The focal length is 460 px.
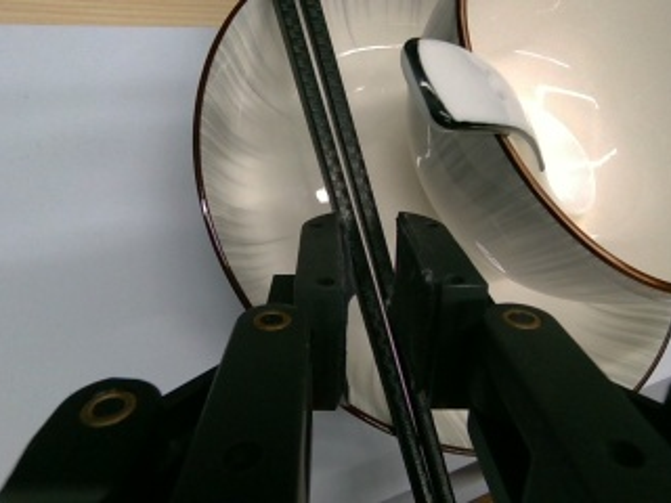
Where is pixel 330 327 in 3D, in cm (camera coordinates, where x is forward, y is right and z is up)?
(7.5, -0.1, -1.3)

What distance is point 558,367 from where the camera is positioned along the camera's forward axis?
0.059 metres

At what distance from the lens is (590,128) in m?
0.161

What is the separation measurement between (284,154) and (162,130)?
1.62 inches

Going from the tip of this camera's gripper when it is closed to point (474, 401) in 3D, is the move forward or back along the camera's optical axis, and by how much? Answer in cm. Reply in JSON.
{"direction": "back", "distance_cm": 3.7}

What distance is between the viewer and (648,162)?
152mm

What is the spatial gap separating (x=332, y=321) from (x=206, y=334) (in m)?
0.075

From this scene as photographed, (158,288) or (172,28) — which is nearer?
(158,288)

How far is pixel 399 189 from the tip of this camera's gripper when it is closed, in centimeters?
6.2

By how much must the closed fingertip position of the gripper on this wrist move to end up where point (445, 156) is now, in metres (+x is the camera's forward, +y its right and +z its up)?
(0.004, 0.017, 0.026)

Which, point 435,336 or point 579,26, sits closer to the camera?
point 435,336

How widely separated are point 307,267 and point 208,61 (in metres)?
0.079

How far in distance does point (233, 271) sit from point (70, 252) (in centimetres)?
5.4

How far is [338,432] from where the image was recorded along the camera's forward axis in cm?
14.2

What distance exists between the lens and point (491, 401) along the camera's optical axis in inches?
2.71

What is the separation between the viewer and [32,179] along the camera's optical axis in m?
0.135

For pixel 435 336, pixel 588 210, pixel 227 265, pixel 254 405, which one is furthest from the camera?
pixel 588 210

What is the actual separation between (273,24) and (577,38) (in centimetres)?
10.3

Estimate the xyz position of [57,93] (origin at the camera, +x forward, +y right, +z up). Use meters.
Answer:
(0.144, -0.088, 0.050)

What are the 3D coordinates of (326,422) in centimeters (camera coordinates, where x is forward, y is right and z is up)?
(14.2, -0.3, -5.3)

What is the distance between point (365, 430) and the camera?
14.5cm

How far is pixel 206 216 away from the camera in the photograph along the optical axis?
0.117 meters

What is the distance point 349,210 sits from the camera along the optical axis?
4.26 inches

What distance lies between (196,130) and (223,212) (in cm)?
2.3

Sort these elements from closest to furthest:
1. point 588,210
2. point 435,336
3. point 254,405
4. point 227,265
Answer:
1. point 254,405
2. point 435,336
3. point 227,265
4. point 588,210

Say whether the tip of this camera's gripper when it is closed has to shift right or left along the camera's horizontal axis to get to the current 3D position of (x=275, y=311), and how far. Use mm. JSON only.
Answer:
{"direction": "left", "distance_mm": 21}
